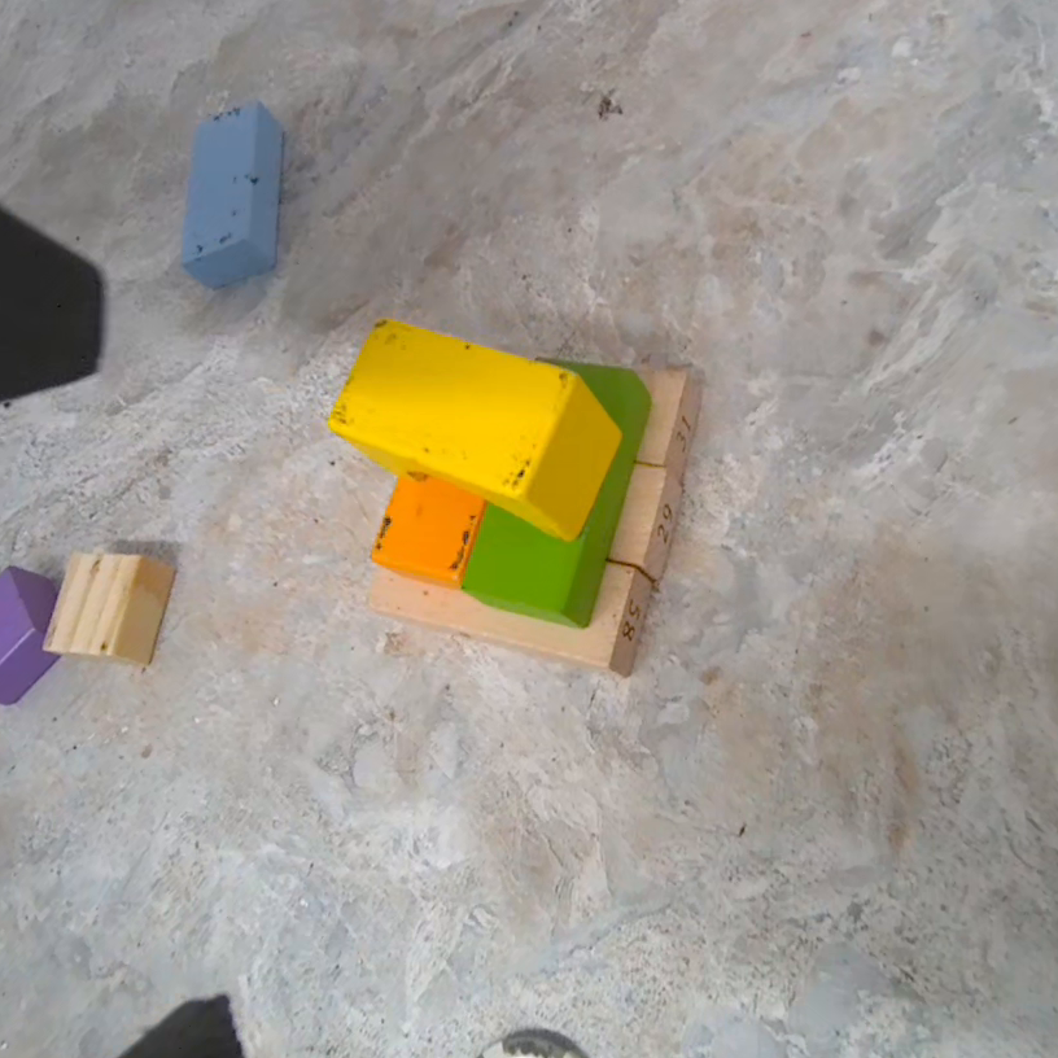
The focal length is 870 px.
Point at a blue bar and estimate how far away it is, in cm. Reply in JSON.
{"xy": [232, 192], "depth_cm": 30.9}
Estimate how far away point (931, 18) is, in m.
0.26
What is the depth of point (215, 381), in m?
0.30
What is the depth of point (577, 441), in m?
0.19
